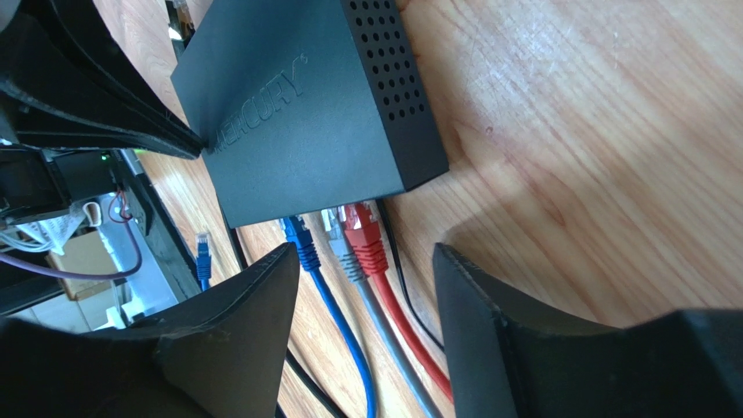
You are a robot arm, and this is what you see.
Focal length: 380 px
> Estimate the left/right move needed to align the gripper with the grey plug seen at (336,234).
Around 1.3 cm left.
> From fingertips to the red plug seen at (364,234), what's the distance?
Estimated at 0.7 cm.
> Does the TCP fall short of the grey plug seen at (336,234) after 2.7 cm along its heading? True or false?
False
